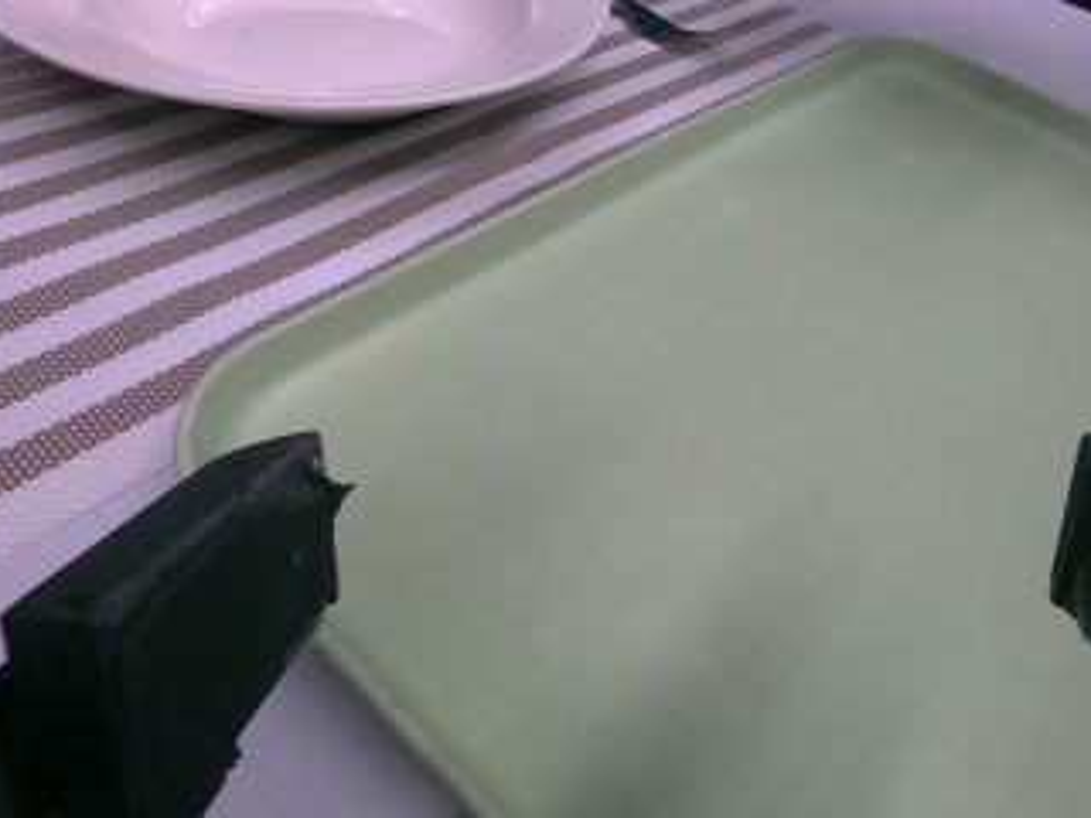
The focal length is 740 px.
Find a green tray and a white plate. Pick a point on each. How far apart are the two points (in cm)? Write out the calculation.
Green tray: at (704, 410), depth ≈ 19.9 cm
White plate: at (284, 59), depth ≈ 26.9 cm
Gap in the image plane ≈ 19.5 cm
Depth gap = 26.9 - 19.9 = 7.0 cm
Distance = √(gap in the image plane² + depth gap²) = √(19.5² + 7.0²) = 20.7 cm
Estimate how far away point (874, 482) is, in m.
0.192
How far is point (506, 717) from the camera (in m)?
0.140
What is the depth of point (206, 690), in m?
0.064
